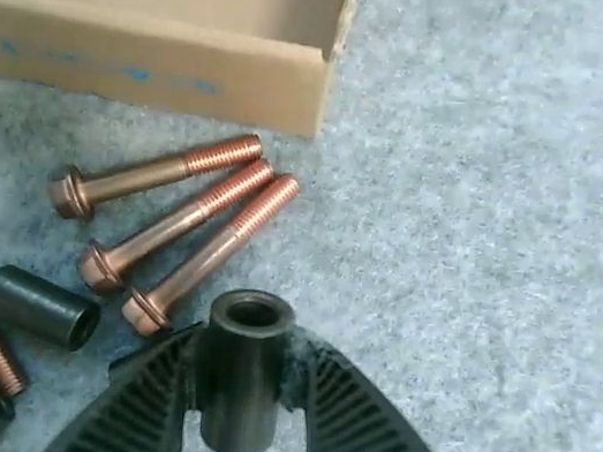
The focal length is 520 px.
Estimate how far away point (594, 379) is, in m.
0.17
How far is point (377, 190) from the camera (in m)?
0.19
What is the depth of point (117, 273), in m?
0.18
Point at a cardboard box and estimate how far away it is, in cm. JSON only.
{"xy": [240, 44], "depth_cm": 14.1}
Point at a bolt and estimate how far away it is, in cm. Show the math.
Pixel: (144, 309)
Edge pixels: (130, 323), (283, 207)
Size in pixels = sqrt((283 - 130)**2 + (323 - 207)**2) = 192 px
Actual size ~ 6.5 cm
Depth = focal length * actual size / size in pixels = 520 * 6.5 / 192 = 17.6 cm
